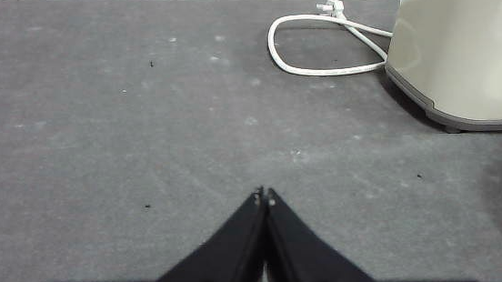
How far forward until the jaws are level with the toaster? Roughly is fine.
Along the gripper's pointing direction, the toaster lies ahead of the fingertips by 24 centimetres.
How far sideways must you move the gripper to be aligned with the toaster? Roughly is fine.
The horizontal offset in the image from the tool tip to the toaster is 18 centimetres to the right.
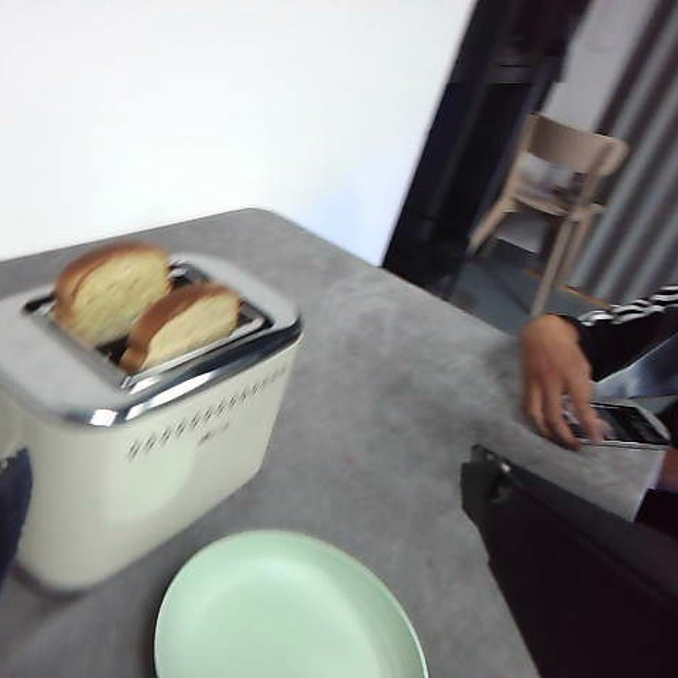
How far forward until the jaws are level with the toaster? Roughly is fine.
Along the gripper's pointing direction, the toaster lies ahead of the fingertips by 25 centimetres.
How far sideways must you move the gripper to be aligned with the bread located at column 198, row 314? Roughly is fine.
The horizontal offset in the image from the tool tip to the bread located at column 198, row 314 is 4 centimetres to the left.
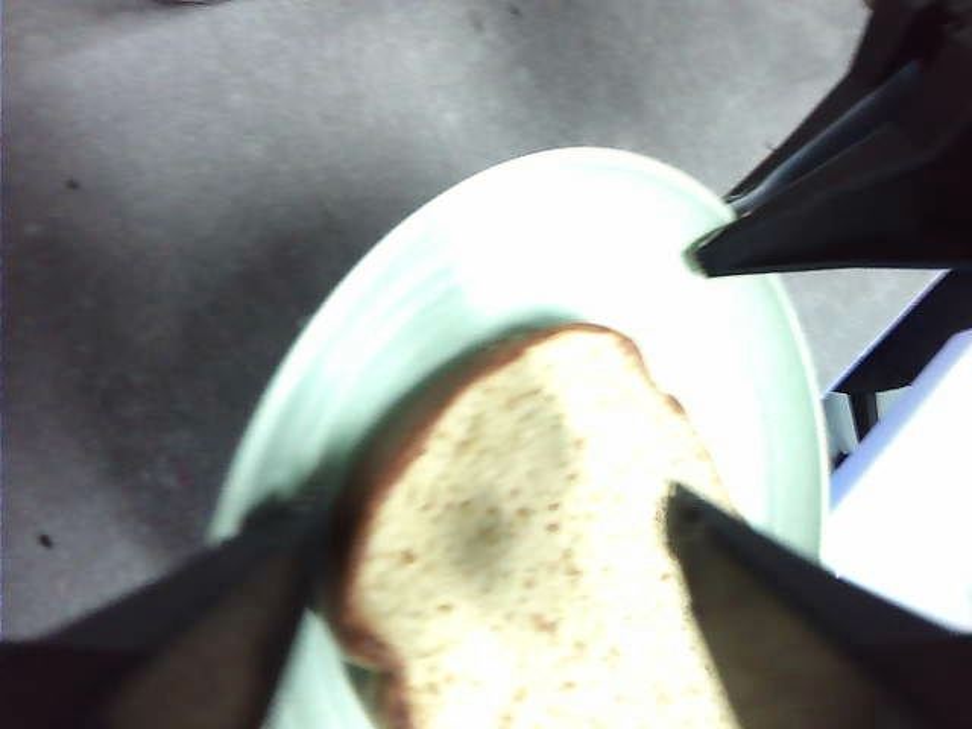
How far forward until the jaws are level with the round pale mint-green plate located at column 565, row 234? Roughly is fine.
Along the gripper's pointing direction, the round pale mint-green plate lies ahead of the fingertips by 4 centimetres.
